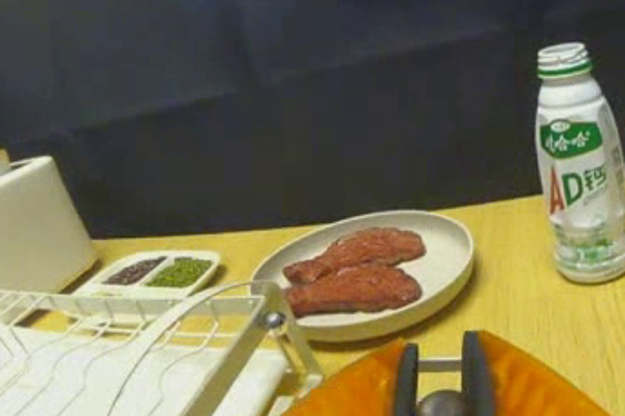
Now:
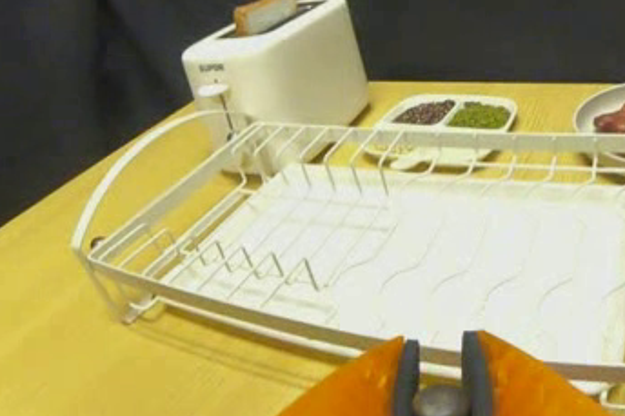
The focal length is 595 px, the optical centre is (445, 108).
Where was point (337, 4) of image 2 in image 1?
[42, 163]
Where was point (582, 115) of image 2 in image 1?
[268, 267]
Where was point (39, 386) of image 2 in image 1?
out of view
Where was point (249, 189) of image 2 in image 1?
out of view
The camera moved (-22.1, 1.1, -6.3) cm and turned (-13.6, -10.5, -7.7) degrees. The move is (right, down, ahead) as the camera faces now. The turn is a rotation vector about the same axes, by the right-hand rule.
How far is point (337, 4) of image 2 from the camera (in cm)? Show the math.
In image 1: (42, 163)
Lens distortion: too large to triangulate
Estimated depth ≈ 69.8 cm
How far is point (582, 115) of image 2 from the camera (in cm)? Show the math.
In image 1: (268, 267)
Lens distortion: too large to triangulate
Estimated depth ≈ 62.0 cm
